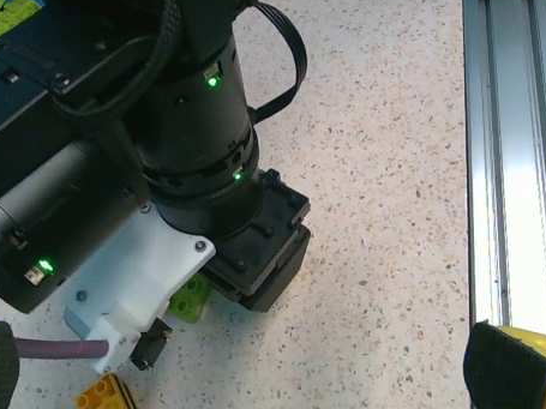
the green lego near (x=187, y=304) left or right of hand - left
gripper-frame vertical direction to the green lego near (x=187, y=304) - down
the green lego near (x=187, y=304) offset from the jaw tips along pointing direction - 18.6 cm
